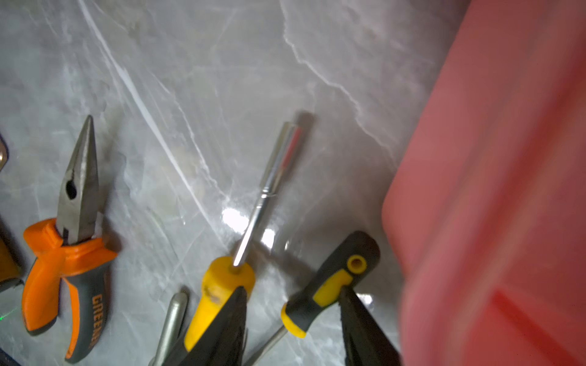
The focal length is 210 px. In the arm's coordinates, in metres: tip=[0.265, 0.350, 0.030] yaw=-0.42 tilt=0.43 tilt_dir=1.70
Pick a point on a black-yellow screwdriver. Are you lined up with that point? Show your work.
Black-yellow screwdriver: pixel (329, 281)
Where the gripper would land: (298, 275)
Offset right in the picture ≈ 0.017 m
Offset up in the picture ≈ 0.006 m, ignoring height (the point only appears below the landing spot because of the viewpoint)
Picture right, in the arm's axes = (cos(yaw), sin(yaw)) = (cos(-0.42), sin(-0.42)) = (0.913, -0.408)
Picture up, in the arm's axes = (-sin(yaw), cos(yaw)) = (0.408, 0.913)
Move = offset right × picture right + offset up × picture up = 0.017 × (0.913, -0.408) + 0.006 × (0.408, 0.913) = (0.018, -0.001) m
New position = tip + move = (0.265, 0.350) + (0.018, -0.001) = (0.283, 0.349) m
Length of the move = √(0.018² + (-0.001)²) = 0.018 m
Lined up (within 0.02 m)? 0.018 < 0.02, so yes
